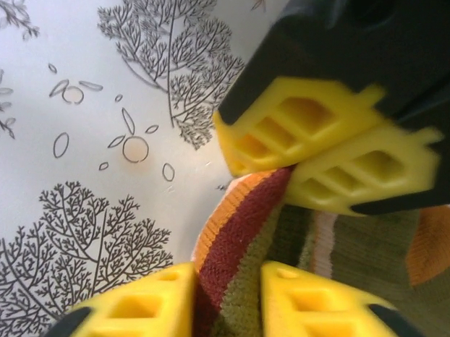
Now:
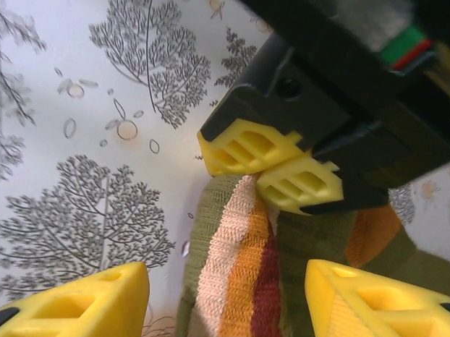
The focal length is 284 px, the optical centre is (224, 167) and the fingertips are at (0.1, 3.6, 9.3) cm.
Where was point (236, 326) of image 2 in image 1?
out of view
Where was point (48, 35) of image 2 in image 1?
[43, 19]
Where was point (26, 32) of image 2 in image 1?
[14, 13]
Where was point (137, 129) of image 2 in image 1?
[149, 148]
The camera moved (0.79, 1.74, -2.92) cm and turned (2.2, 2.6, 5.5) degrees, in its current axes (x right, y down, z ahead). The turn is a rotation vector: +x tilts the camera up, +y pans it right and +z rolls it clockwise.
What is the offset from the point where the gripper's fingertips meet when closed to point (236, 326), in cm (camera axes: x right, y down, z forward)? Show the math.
Same point in image 1: out of view, so can't triangulate
Estimated depth ≈ 9.2 cm
Right of the camera = (x - centre x) · depth / focal length = (236 - 224) · 9.2 / 284 = 0.4 cm
Down from the camera = (y - centre y) · depth / focal length = (326 - 167) · 9.2 / 284 = 5.2 cm
Offset = (right, down, depth) - fingertips = (0.4, 5.2, 9.2) - (0.1, 3.6, 9.3) = (0.3, 1.6, -0.1) cm
Between the fingers? maybe
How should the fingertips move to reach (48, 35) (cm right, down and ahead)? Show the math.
Same point in image 1: (43, 19)
Lens distortion: small
With the camera's turn undone = (43, 19) rotated by (-2.2, -2.6, -5.5) degrees = (15, 47)
Disparity in x = 15 - 48 = -33 px
Pixels from centre = 15 - 224 = -209 px
Depth = (focal length · move right - pixels from centre · move ahead) / disparity = (284 · 0.79 - (-209) · (-2.92)) / (-33) = (224.36 - 610.28) / (-33) = -385.92 / (-33) = 11.7 cm
Right of the camera ≈ -7.4 cm
Down from the camera ≈ -5.6 cm
Offset = (right, down, depth) - fingertips = (-7.4, -5.6, 11.7) - (0.1, 3.6, 9.3) = (-7.5, -9.2, 2.4) cm
Between the fingers? no
